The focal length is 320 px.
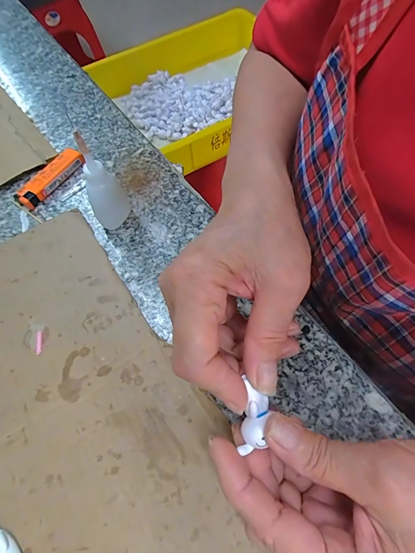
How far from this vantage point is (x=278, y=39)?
261 millimetres

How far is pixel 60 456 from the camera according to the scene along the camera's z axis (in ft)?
0.679

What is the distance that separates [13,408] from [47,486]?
0.058 m

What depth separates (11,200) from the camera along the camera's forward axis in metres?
0.327

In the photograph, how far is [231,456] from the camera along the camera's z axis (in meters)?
0.156

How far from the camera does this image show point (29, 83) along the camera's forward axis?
0.437 meters

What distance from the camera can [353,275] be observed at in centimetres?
17.7

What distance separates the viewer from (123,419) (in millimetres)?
215

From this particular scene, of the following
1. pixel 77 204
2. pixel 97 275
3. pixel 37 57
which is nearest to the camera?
pixel 97 275

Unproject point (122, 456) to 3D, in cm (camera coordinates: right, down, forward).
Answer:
(-5.4, 11.5, 20.4)

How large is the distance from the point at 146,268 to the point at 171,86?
763 mm

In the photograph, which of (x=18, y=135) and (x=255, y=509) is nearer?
(x=255, y=509)

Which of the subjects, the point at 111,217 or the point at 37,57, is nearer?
the point at 111,217

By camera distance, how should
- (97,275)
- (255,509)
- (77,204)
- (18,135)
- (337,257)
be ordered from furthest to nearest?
(18,135) → (77,204) → (97,275) → (337,257) → (255,509)

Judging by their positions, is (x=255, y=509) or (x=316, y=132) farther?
(x=316, y=132)

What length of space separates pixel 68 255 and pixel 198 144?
456 mm

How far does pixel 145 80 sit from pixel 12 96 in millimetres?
538

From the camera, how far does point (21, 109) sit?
40.8cm

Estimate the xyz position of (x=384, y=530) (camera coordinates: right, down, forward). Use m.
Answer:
(0.071, 0.103, 0.130)

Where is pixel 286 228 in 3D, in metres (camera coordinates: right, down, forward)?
(0.041, -0.025, 0.167)

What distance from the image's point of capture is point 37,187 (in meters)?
0.318

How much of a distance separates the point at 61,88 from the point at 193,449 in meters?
0.466

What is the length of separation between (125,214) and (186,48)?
805mm
